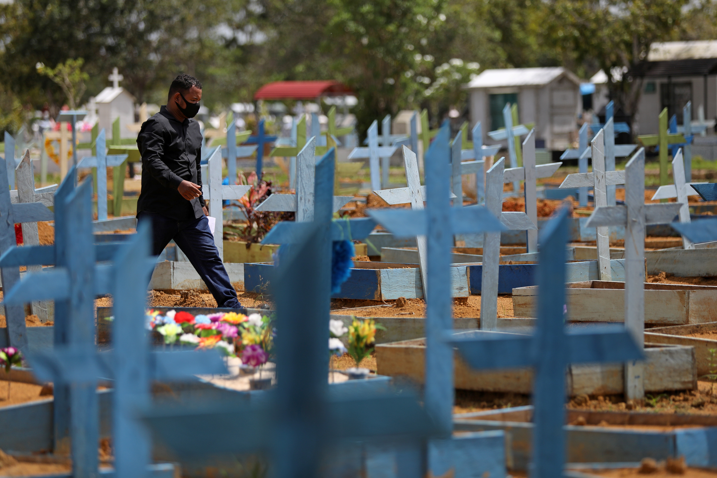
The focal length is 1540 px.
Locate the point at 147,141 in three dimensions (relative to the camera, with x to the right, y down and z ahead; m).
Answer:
(-1.50, -0.69, 10.98)

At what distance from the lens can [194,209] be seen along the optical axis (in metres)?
11.2

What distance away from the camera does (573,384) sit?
812cm

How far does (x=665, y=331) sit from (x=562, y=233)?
5.02 meters

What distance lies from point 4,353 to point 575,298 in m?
4.25

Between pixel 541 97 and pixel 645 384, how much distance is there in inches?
1851

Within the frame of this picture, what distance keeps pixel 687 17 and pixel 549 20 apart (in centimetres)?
489

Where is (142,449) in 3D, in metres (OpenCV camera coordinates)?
(-0.71, 0.69, 5.06)

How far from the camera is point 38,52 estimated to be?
6856 centimetres

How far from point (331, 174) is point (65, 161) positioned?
22.8 m

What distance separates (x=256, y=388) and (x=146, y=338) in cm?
192

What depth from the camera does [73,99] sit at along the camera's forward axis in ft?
139

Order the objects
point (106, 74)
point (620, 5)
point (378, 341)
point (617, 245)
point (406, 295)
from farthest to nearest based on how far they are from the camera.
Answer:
point (106, 74) → point (620, 5) → point (617, 245) → point (406, 295) → point (378, 341)

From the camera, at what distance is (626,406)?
8.05 m

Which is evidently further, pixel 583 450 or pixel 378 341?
pixel 378 341

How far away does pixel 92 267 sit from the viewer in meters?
5.65

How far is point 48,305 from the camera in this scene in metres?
11.7

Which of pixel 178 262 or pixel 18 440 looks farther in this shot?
pixel 178 262

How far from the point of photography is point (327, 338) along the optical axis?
7.16 metres

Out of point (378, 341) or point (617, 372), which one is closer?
point (617, 372)

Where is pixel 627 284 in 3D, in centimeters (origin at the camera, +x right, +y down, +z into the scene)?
(137, 23, 787)

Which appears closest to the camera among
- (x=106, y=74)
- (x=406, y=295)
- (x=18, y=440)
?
(x=18, y=440)

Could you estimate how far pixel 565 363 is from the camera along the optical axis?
16.2 ft
